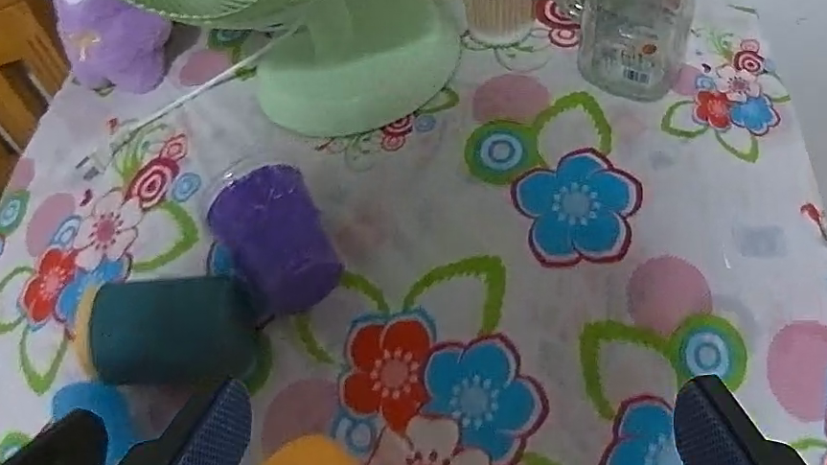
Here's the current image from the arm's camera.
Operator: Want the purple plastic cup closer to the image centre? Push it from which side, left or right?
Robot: Left.
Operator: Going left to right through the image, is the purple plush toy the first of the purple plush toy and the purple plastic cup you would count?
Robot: Yes.
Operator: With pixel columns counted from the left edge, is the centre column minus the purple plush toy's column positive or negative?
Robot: Positive.
